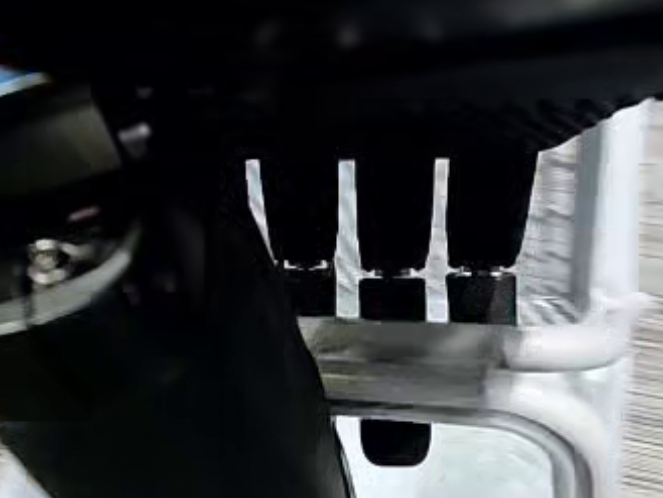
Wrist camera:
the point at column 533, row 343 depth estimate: 4 inches
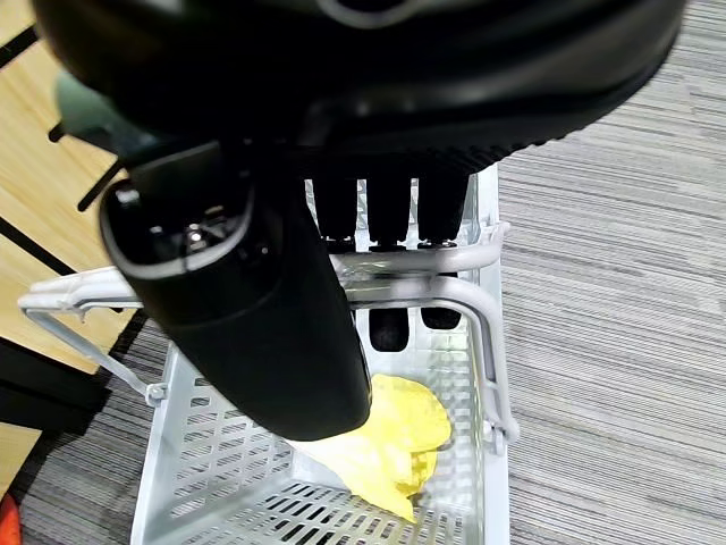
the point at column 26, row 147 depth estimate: 16 inches
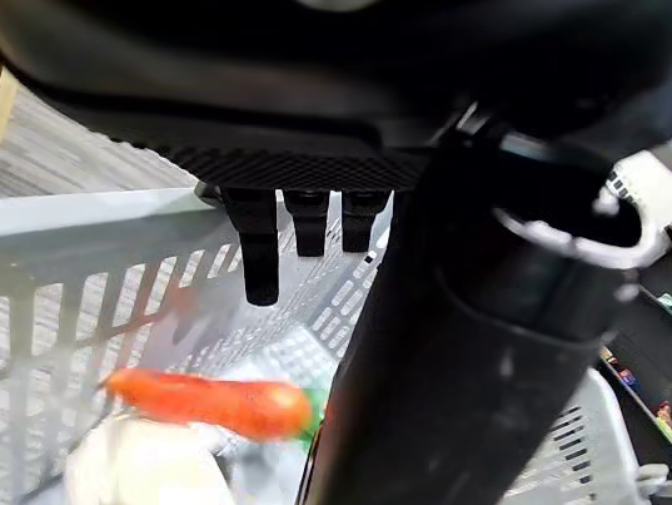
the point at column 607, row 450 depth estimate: 11 inches
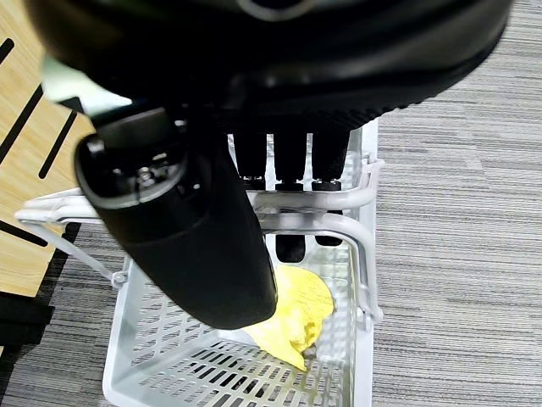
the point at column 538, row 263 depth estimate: 23 inches
